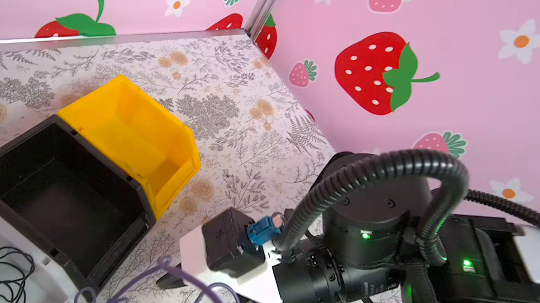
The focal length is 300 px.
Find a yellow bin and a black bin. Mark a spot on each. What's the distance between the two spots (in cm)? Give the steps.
Yellow bin: pixel (133, 128), depth: about 51.8 cm
Black bin: pixel (58, 193), depth: about 41.5 cm
Gap across the image: about 11.1 cm
Depth gap = 51.8 - 41.5 = 10.3 cm
Straight-line distance = sqrt(gap across the image^2 + depth gap^2) = sqrt(11.1^2 + 10.3^2) = 15.1 cm
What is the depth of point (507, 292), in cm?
20.7
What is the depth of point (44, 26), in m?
0.55
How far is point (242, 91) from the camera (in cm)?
71.1
